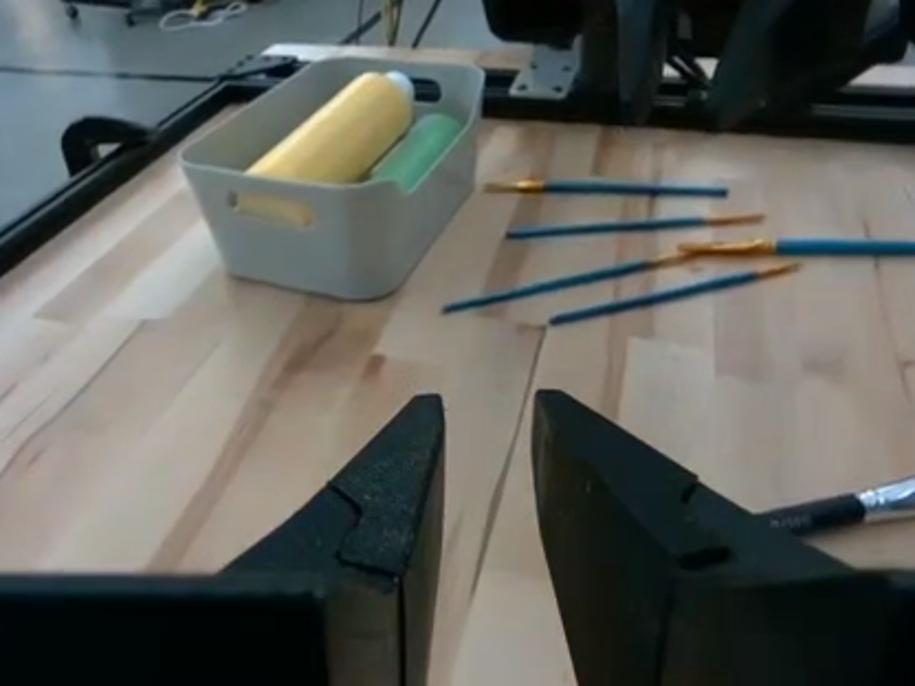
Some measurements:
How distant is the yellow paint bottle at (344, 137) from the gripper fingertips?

roughly 35.8 centimetres

